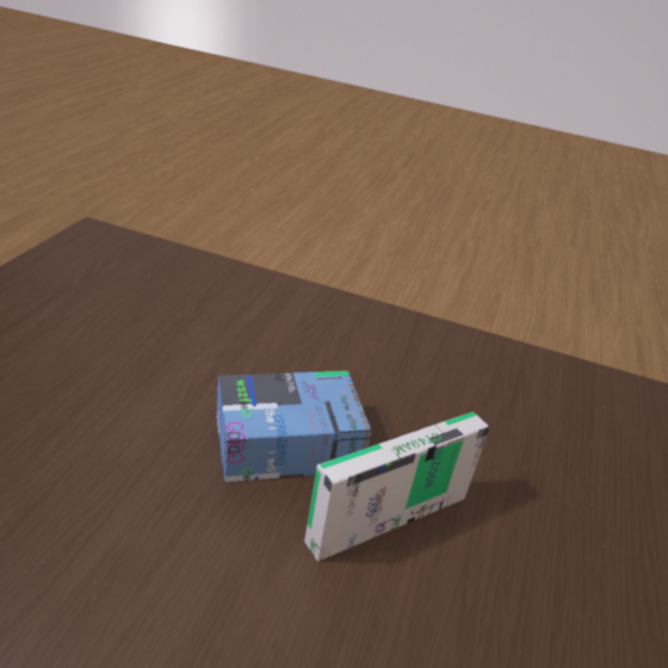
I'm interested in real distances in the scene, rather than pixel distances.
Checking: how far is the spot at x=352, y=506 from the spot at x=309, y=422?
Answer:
Approximately 3 inches.
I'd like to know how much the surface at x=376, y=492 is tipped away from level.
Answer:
Approximately 90 degrees.
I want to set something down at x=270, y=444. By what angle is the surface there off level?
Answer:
Approximately 90 degrees.
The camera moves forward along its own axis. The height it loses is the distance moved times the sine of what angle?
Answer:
Approximately 34 degrees.
